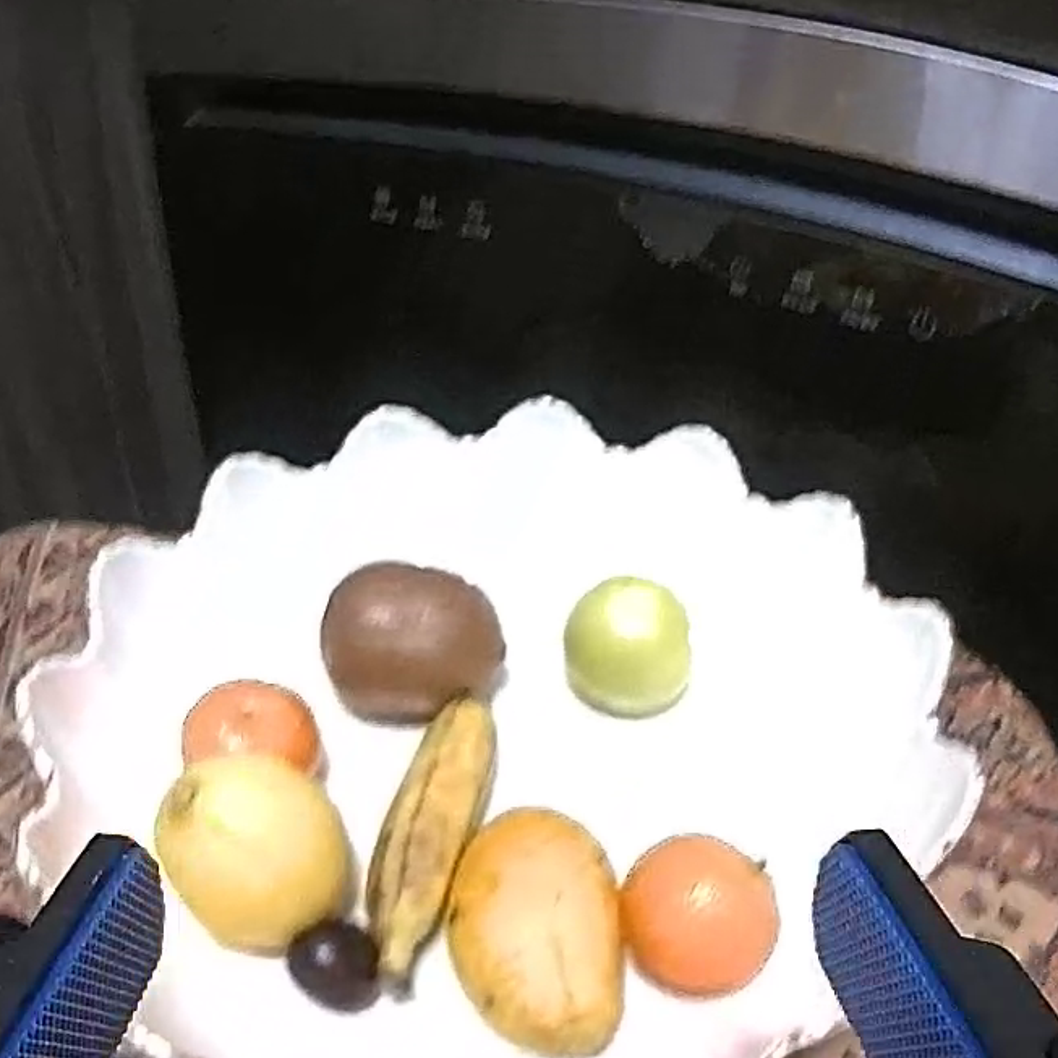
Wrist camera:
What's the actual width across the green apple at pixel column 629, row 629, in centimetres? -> 4.3 centimetres
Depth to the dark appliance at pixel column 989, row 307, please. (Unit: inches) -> 14.2 inches
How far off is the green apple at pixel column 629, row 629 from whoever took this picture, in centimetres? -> 33.4 centimetres
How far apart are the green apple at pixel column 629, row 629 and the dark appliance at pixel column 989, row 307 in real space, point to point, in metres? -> 0.204 metres
